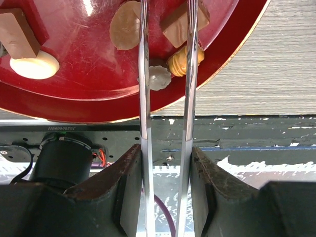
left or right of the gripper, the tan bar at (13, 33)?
Left.
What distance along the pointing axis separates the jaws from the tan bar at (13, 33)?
0.07 m.
